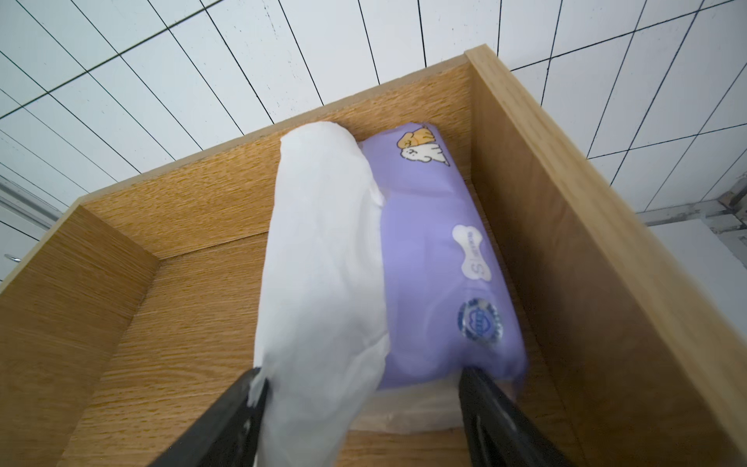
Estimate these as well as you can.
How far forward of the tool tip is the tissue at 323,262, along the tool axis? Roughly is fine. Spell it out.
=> Two centimetres.
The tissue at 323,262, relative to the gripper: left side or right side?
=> Left.
